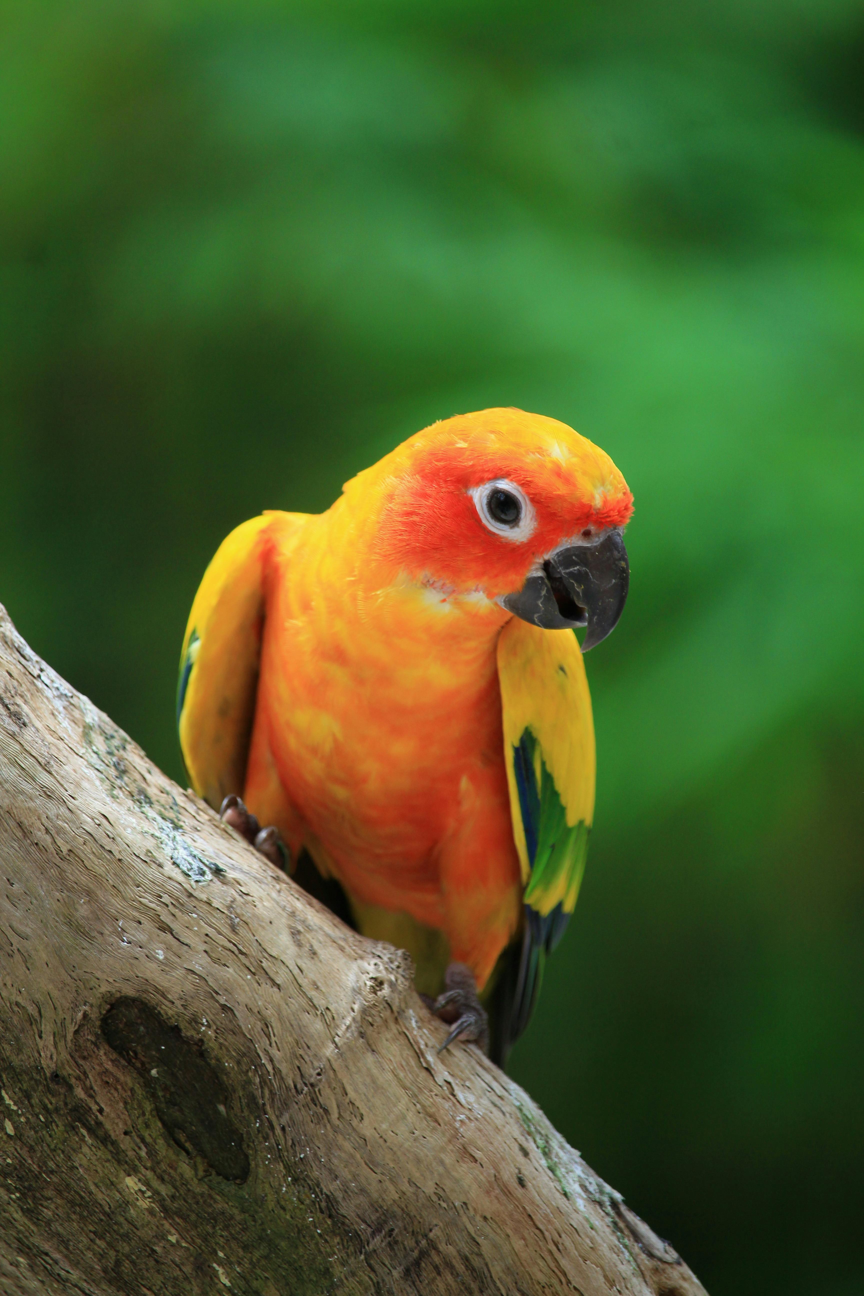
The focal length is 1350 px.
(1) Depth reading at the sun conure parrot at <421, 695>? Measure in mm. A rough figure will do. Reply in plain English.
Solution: The estimated depth of the sun conure parrot at <421, 695> from the camera is 328 millimeters.
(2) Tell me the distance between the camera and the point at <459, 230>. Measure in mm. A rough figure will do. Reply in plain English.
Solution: The depth of the point at <459, 230> is 472 millimeters.
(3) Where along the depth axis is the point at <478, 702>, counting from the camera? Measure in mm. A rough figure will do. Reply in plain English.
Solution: The z-distance from the camera to the point at <478, 702> is 337 millimeters.
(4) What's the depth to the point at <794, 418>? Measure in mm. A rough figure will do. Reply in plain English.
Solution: From the look of it, the point at <794, 418> is 449 millimeters from the camera.
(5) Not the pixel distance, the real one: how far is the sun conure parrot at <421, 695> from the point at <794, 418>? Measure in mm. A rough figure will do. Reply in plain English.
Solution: The Euclidean distance from the sun conure parrot at <421, 695> to the point at <794, 418> measures 194 millimeters.
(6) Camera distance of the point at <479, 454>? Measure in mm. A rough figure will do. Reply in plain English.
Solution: The point at <479, 454> has a depth from the camera of 302 millimeters.
